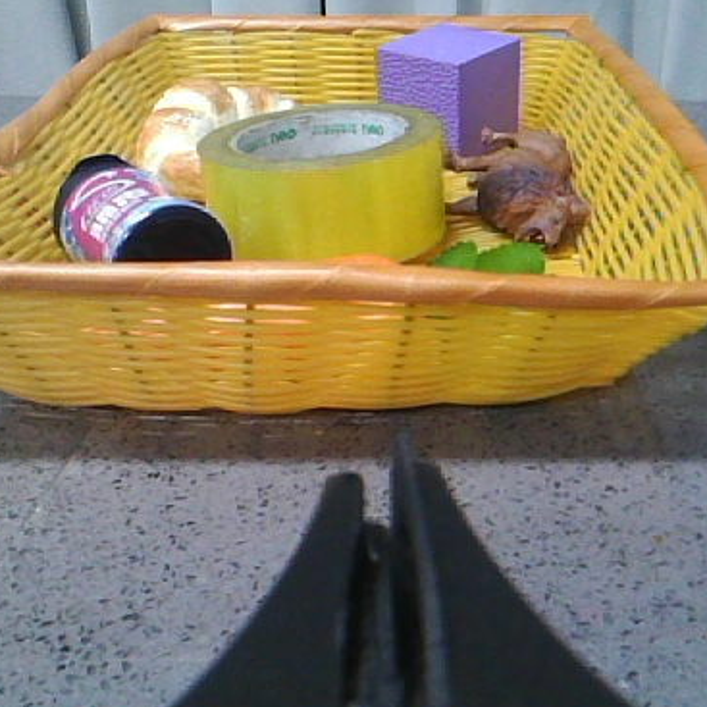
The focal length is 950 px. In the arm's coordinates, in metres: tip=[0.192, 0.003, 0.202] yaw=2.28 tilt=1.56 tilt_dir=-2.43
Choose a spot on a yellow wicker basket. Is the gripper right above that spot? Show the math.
Yellow wicker basket: pixel (280, 326)
Spot straight below the gripper: below the image
Gap right in the image ≈ -0.030 m
Gap up in the image ≈ 0.149 m
Image right, in the arm's axes = (cos(yaw), sin(yaw)) = (cos(2.28), sin(2.28)) = (-0.651, 0.759)
Image up, in the arm's axes = (-sin(yaw), cos(yaw)) = (-0.759, -0.651)
Move = gap right * image right + gap up * image up = -0.030 * (-0.651, 0.759) + 0.149 * (-0.759, -0.651) = (-0.094, -0.120) m
Target = tip + move = (0.192, 0.003) + (-0.094, -0.120) = (0.098, -0.117) m
Length of the move = sqrt((-0.094)^2 + (-0.120)^2) = 0.152 m
Lined up (within 0.02 m)? 0.152 >= 0.02, so no
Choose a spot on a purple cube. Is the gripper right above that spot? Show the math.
Purple cube: pixel (449, 85)
Spot straight below the gripper: below the image
Gap right in the image ≈ 0.039 m
Gap up in the image ≈ 0.414 m
Image right, in the arm's axes = (cos(yaw), sin(yaw)) = (cos(2.28), sin(2.28)) = (-0.651, 0.759)
Image up, in the arm's axes = (-sin(yaw), cos(yaw)) = (-0.759, -0.651)
Move = gap right * image right + gap up * image up = 0.039 * (-0.651, 0.759) + 0.414 * (-0.759, -0.651) = (-0.340, -0.240) m
Target = tip + move = (0.192, 0.003) + (-0.340, -0.240) = (-0.148, -0.237) m
Length of the move = sqrt((-0.340)^2 + (-0.240)^2) = 0.416 m
Lined up (within 0.02 m)? 0.416 >= 0.02, so no
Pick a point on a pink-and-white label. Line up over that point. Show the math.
Pink-and-white label: pixel (137, 214)
Spot straight below the gripper: below the image
Gap right in the image ≈ -0.088 m
Gap up in the image ≈ 0.229 m
Image right, in the arm's axes = (cos(yaw), sin(yaw)) = (cos(2.28), sin(2.28)) = (-0.651, 0.759)
Image up, in the arm's axes = (-sin(yaw), cos(yaw)) = (-0.759, -0.651)
Move = gap right * image right + gap up * image up = -0.088 * (-0.651, 0.759) + 0.229 * (-0.759, -0.651) = (-0.117, -0.216) m
Target = tip + move = (0.192, 0.003) + (-0.117, -0.216) = (0.075, -0.213) m
Length of the move = sqrt((-0.117)^2 + (-0.216)^2) = 0.246 m
Lined up to begin with (within 0.02 m)? 0.246 >= 0.02, so no
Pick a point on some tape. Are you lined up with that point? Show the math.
Tape: pixel (320, 183)
Spot straight below the gripper: below the image
Gap right in the image ≈ -0.024 m
Gap up in the image ≈ 0.273 m
Image right, in the arm's axes = (cos(yaw), sin(yaw)) = (cos(2.28), sin(2.28)) = (-0.651, 0.759)
Image up, in the arm's axes = (-sin(yaw), cos(yaw)) = (-0.759, -0.651)
Move = gap right * image right + gap up * image up = -0.024 * (-0.651, 0.759) + 0.273 * (-0.759, -0.651) = (-0.192, -0.196) m
Target = tip + move = (0.192, 0.003) + (-0.192, -0.196) = (0.000, -0.193) m
Length of the move = sqrt((-0.192)^2 + (-0.196)^2) = 0.274 m
Lined up (within 0.02 m)? 0.274 >= 0.02, so no
